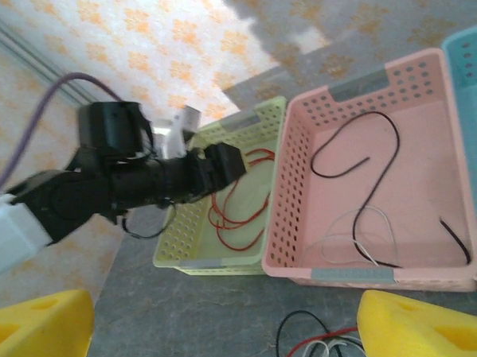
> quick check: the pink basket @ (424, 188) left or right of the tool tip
Right.
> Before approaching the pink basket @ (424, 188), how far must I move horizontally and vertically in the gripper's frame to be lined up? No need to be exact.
Right 25 cm, then down 9 cm.
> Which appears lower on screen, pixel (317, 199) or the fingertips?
The fingertips.
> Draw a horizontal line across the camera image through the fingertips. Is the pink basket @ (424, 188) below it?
No.
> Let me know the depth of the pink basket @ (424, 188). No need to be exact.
38 cm.
